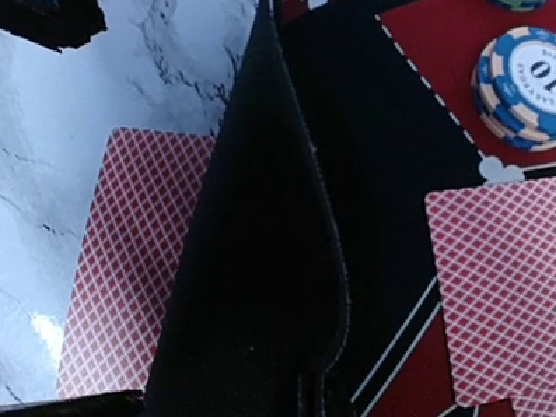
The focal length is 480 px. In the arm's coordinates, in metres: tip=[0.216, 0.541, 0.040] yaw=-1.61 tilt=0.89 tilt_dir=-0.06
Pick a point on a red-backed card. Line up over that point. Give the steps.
Red-backed card: pixel (153, 171)
Going straight down, the gripper lands at: (307, 388)
Gap right in the picture ≈ -0.046 m
Gap up in the picture ≈ 0.062 m
Picture right, in the arm's axes = (cos(yaw), sin(yaw)) = (cos(-1.61), sin(-1.61)) = (-0.039, -0.999)
Picture up, in the arm's axes = (-sin(yaw), cos(yaw)) = (0.999, -0.039)
Move = gap right · picture right + gap up · picture up = -0.046 · (-0.039, -0.999) + 0.062 · (0.999, -0.039) = (0.064, 0.044) m
Target = tip + move = (0.216, 0.541) + (0.064, 0.044) = (0.280, 0.585) m
Distance to move = √(0.064² + 0.044²) = 0.078 m
Lined up before moving (within 0.02 m)? 0.078 ≥ 0.02, so no
